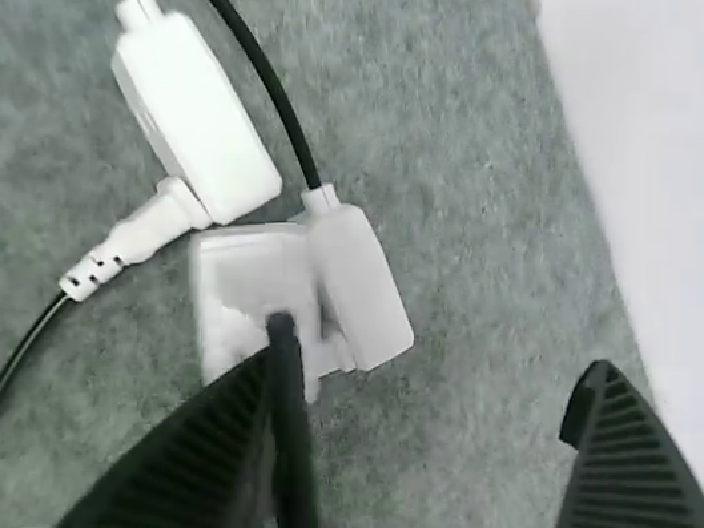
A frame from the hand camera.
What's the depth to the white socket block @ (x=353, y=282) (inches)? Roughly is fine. 7 in
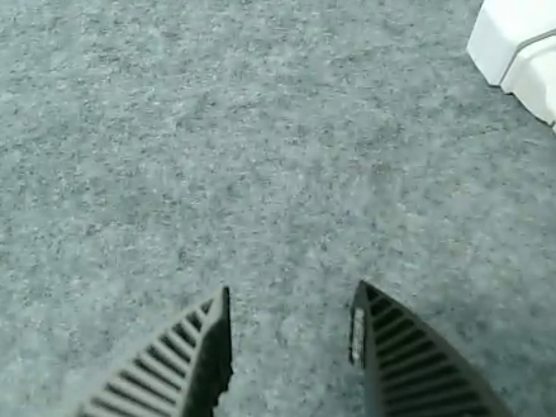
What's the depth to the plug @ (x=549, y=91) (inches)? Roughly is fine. 7 in
